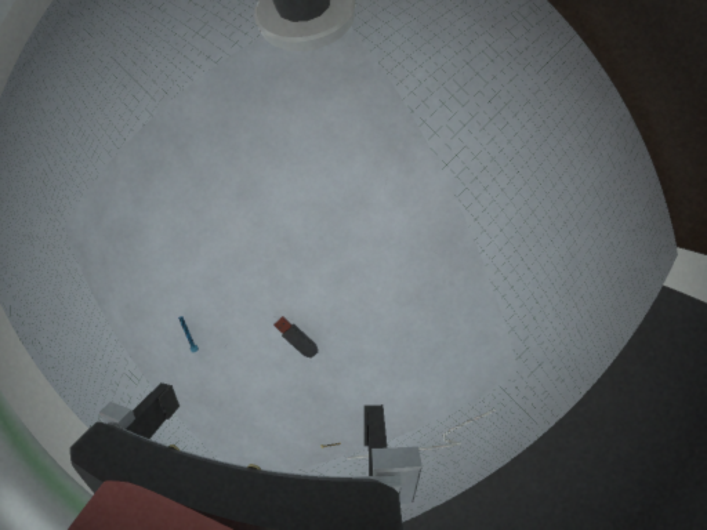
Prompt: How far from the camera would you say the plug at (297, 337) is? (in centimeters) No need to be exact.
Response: 24 centimeters

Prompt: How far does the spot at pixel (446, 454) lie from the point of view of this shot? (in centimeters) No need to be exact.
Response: 30 centimeters

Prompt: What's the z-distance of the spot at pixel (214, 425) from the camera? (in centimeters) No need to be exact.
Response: 28 centimeters

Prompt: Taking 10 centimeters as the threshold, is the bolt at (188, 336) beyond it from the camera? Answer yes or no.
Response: yes

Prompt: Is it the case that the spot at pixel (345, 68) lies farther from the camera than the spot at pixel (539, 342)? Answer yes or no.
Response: no

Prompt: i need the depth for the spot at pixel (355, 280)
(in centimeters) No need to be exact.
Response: 24 centimeters

